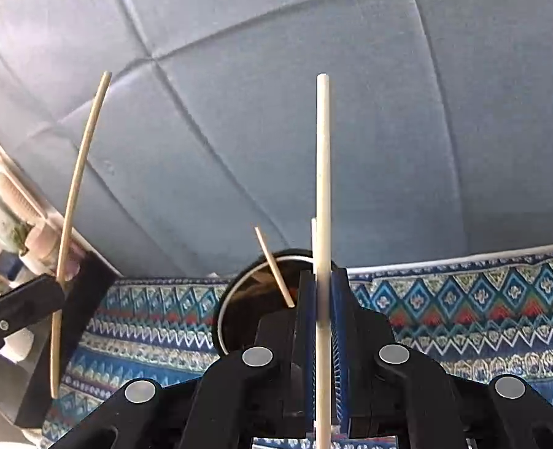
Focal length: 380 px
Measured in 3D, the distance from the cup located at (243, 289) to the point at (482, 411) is twenty-five centimetres.
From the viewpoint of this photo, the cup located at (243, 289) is thirty centimetres away.
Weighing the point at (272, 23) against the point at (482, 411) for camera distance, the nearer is the point at (482, 411).
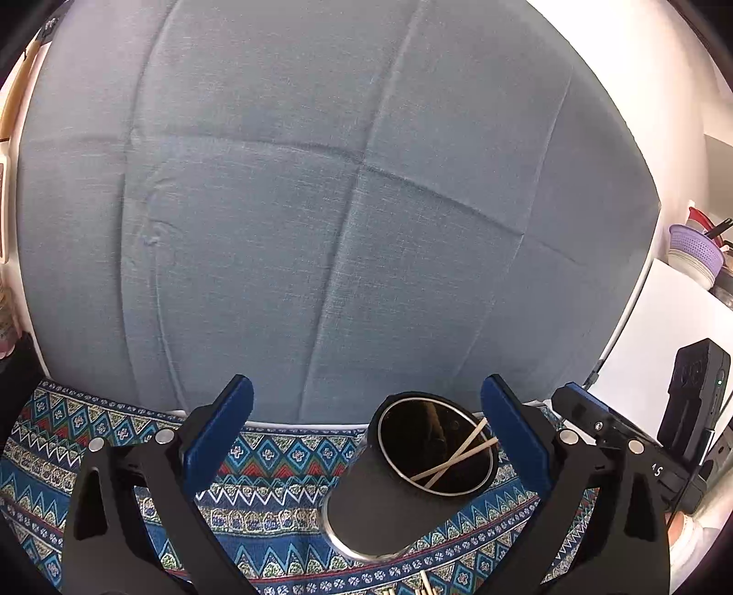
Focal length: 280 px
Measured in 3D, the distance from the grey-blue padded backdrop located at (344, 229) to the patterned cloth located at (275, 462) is twenty-seven centimetres.
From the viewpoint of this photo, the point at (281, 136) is eighteen centimetres away.
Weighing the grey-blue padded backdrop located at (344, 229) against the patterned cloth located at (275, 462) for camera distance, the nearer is the grey-blue padded backdrop.
